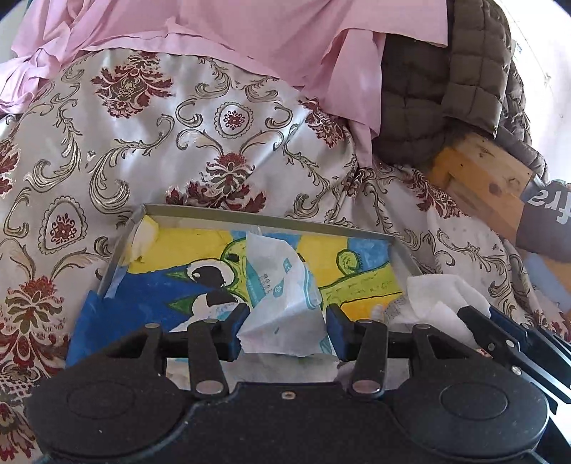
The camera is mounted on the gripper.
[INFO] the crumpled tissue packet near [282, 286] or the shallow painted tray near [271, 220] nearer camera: the crumpled tissue packet
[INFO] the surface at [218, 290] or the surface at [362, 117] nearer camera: the surface at [218, 290]
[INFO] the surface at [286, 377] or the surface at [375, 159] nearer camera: the surface at [286, 377]
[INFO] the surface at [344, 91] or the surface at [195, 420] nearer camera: the surface at [195, 420]
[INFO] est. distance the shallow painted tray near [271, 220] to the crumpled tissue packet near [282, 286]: 21 centimetres
